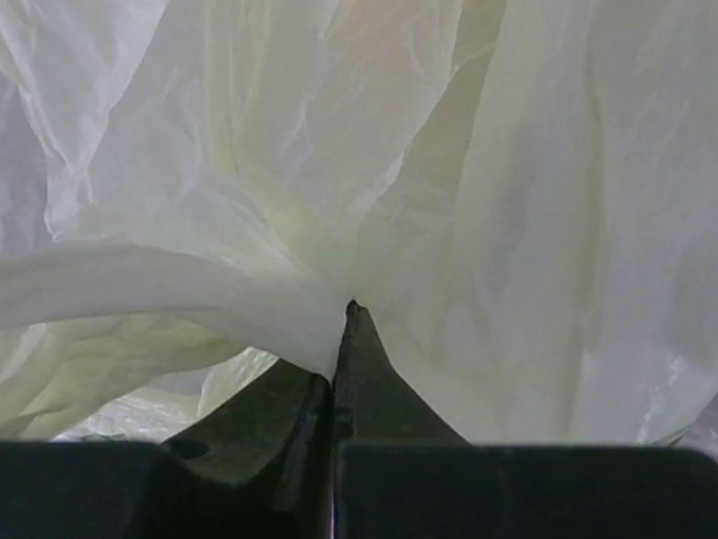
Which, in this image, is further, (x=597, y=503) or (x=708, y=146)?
(x=708, y=146)

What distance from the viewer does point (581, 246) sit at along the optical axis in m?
0.21

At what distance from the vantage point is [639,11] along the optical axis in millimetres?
193

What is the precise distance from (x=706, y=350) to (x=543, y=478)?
0.21 metres

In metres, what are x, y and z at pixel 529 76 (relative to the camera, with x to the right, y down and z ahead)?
(0.050, -0.056, 0.198)

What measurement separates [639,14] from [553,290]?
8.4 centimetres

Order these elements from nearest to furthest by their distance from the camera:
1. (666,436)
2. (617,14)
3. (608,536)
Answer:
(608,536) → (617,14) → (666,436)

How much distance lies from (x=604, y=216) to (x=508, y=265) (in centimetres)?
3.2

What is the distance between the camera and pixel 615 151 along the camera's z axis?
0.663 ft

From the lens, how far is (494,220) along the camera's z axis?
0.20 m

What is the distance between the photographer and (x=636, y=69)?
0.648 ft

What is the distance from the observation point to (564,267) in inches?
8.12

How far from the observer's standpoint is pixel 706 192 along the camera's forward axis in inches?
8.04

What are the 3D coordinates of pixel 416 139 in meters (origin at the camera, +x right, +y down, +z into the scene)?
(0.018, -0.040, 0.210)

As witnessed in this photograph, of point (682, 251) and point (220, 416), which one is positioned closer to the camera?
point (220, 416)

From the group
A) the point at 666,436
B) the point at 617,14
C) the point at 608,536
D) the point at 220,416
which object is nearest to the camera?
the point at 608,536

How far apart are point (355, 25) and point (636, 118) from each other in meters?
0.09

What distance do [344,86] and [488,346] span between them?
9.0 centimetres

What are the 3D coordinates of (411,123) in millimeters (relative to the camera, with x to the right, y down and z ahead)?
(16, -44, 208)

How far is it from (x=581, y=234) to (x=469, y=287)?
3.7cm

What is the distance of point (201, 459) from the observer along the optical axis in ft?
0.24

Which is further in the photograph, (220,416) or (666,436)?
(666,436)

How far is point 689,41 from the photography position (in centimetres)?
19.4
